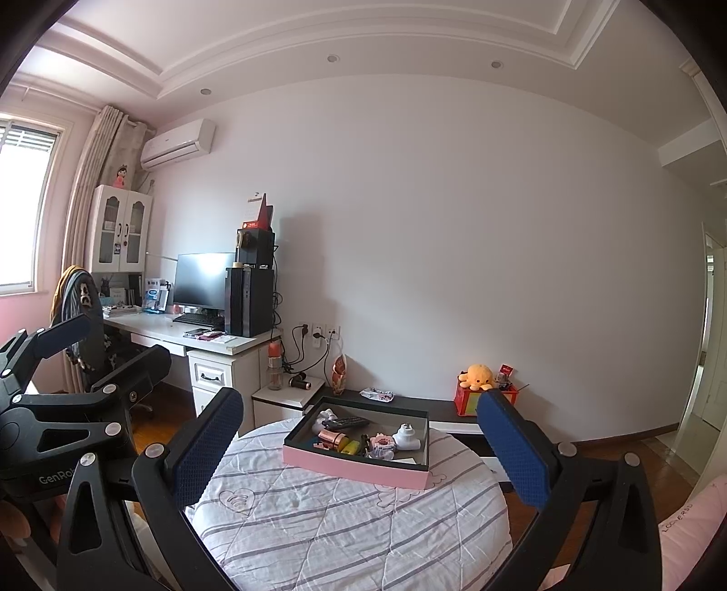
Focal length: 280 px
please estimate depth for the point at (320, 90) 156.8 cm
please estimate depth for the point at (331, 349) 167.6 cm
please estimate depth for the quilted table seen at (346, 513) 37.2 cm
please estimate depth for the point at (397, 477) 44.4 cm
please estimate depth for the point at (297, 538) 30.1 cm
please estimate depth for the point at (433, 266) 154.5 cm
